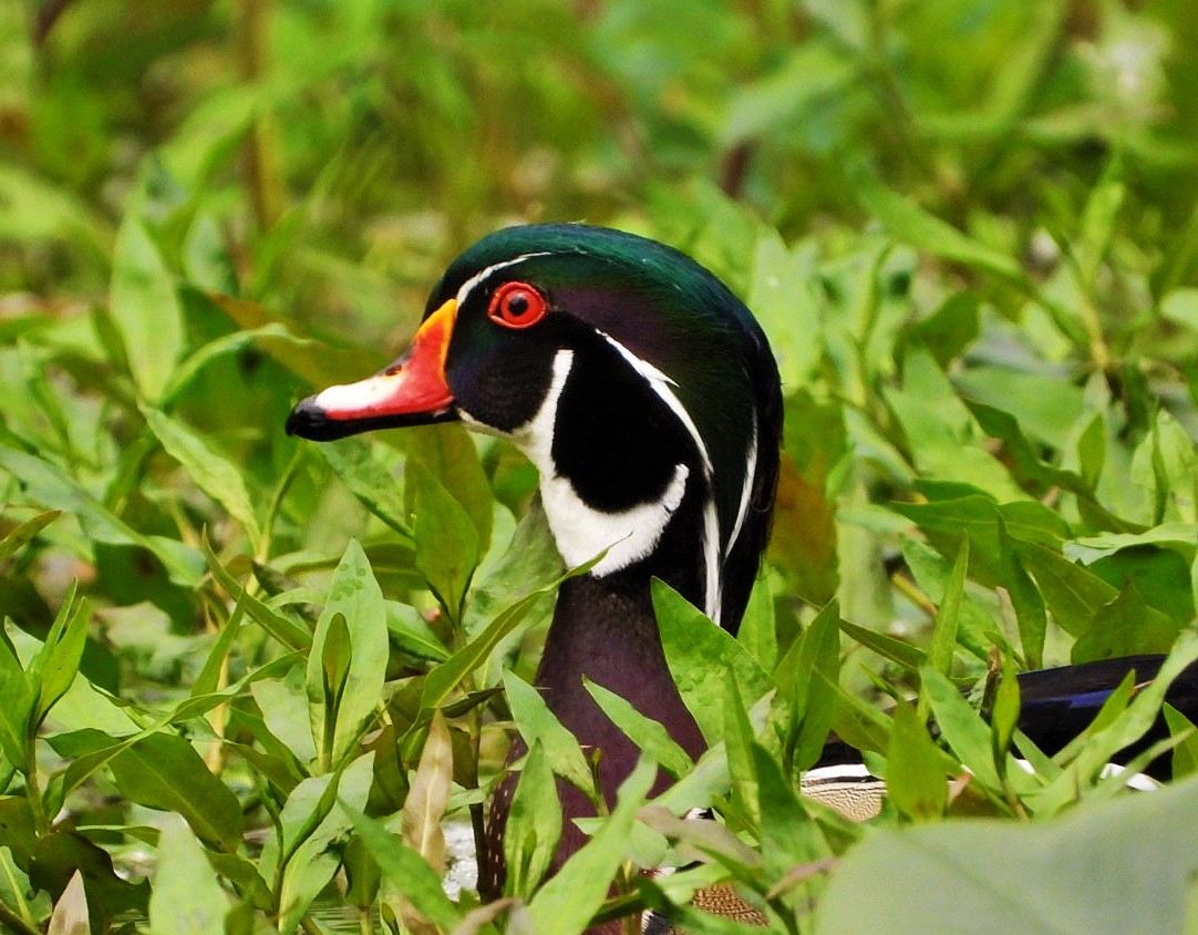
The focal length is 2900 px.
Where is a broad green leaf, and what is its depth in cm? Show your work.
Position in the image: (347, 659)
Opposite edges: (334, 768), (355, 540)
Span in pixels = sqrt((355 - 334)**2 + (768 - 540)**2) = 229 px
True span ~ 4.6 cm
Depth = focal length * true span / span in pixels = 2900 * 4.6 / 229 = 58.3 cm
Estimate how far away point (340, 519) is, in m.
0.730
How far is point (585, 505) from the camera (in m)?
0.683
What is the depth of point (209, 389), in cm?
84.5
